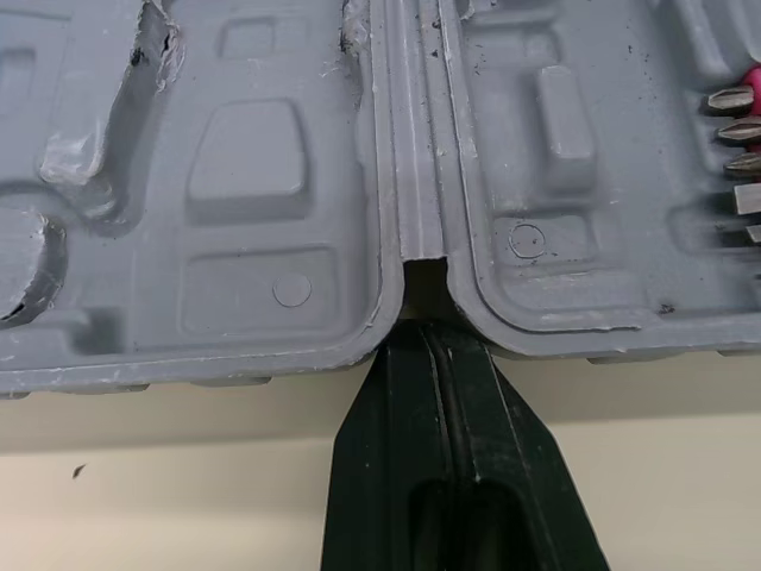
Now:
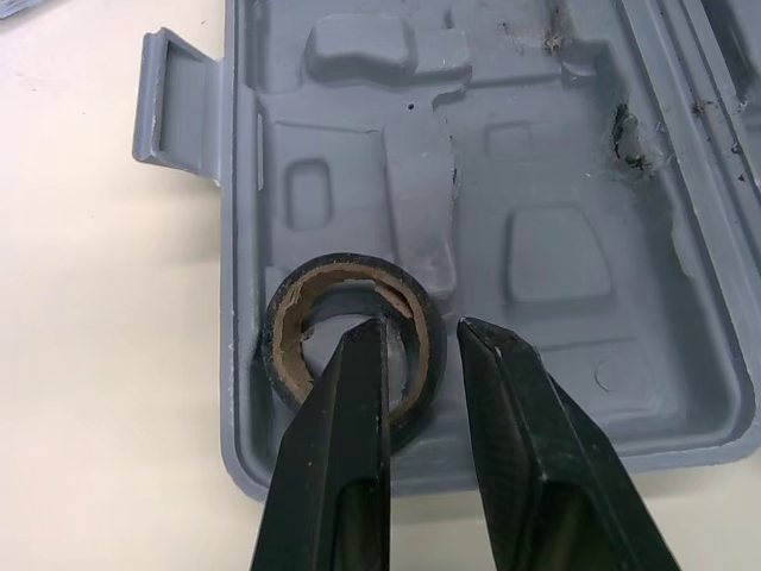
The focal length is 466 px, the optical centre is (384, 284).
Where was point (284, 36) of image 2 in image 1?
out of view
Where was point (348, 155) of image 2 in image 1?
[56, 44]
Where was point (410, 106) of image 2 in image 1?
out of view
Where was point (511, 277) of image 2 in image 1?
[193, 174]
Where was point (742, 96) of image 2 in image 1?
out of view
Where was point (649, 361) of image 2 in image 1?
[331, 271]
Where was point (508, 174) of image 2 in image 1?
[229, 69]
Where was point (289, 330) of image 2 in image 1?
out of view
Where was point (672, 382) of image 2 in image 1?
[349, 294]
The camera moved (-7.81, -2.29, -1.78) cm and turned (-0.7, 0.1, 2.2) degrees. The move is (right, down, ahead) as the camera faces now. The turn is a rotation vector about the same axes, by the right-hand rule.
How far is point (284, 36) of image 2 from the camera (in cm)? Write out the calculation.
In image 1: out of view, so can't triangulate
Depth ~ 15.4 cm
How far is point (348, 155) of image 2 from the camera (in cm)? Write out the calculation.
In image 1: (56, 44)
Lens distortion: small
With the camera's turn undone = (56, 44) rotated by (0.7, -0.1, -2.2) degrees = (44, 49)
Shift in x = 44 - 348 = -304 px
Pixels from centre = 44 - 384 = -340 px
Depth = (focal length * move right - pixels from centre * move ahead) / shift = (466 * (-7.81) - (-340) * (-1.78)) / (-304) = (-3639.46 - 605.2) / (-304) = -4244.66 / (-304) = 14.0 cm
